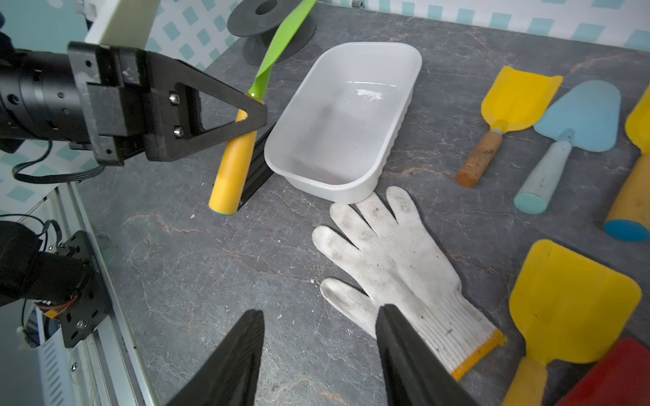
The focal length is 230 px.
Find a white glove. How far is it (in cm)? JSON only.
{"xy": [396, 261], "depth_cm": 26.6}
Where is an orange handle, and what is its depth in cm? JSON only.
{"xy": [472, 170], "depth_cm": 26.5}
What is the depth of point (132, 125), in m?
0.143
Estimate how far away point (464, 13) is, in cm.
44.0
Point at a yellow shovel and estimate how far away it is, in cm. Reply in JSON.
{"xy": [522, 92], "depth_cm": 30.4}
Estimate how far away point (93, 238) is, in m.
0.430
